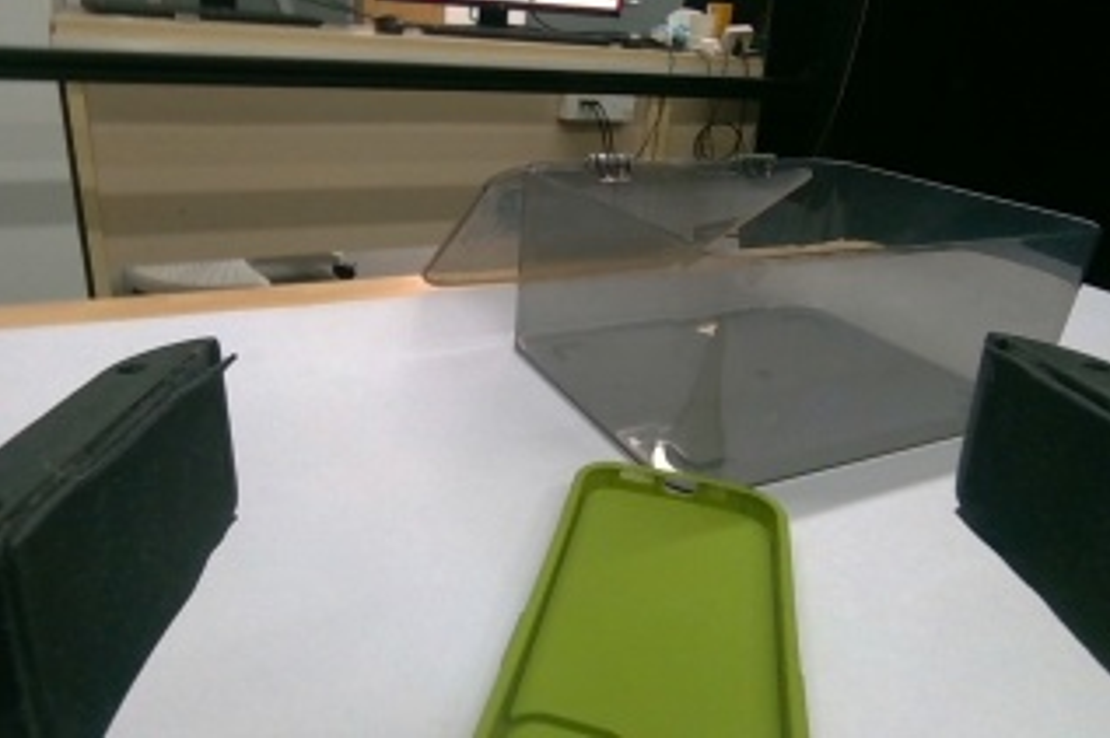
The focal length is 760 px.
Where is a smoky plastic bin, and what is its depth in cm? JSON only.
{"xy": [765, 299], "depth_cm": 26.6}
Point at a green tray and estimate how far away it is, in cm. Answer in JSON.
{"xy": [653, 652], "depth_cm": 21.6}
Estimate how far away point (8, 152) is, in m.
1.206
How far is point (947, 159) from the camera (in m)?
1.510
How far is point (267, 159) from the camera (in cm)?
140.7
